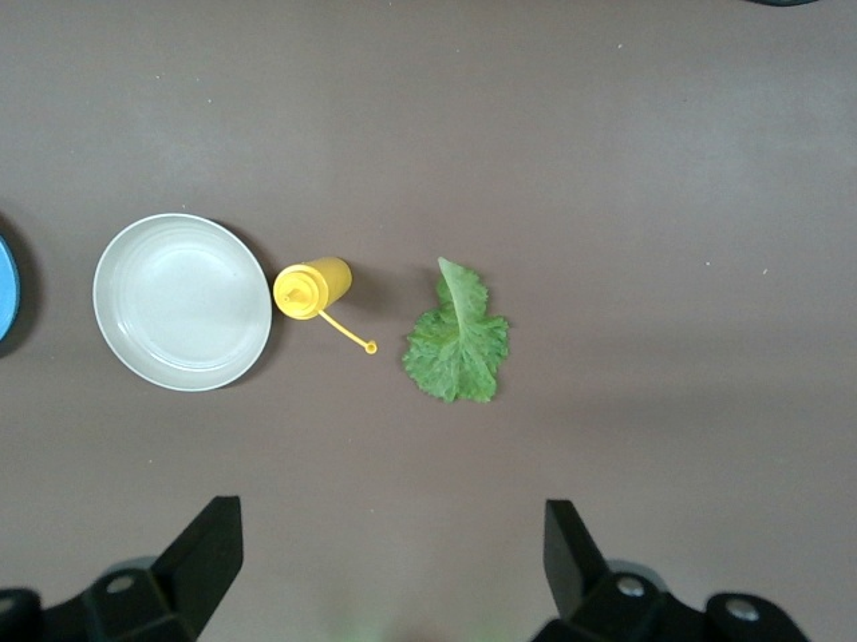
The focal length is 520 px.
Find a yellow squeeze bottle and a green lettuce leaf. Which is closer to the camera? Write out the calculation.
Yellow squeeze bottle: pixel (312, 288), depth: about 43.0 cm
Green lettuce leaf: pixel (458, 341), depth: about 57.2 cm
Comparison: 43.0 < 57.2
Closer: yellow squeeze bottle
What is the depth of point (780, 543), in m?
0.64
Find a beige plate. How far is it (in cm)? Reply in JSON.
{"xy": [182, 302], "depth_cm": 58.4}
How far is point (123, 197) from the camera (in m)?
0.57
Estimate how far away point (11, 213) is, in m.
0.57
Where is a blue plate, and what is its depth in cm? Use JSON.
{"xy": [4, 288], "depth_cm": 57.3}
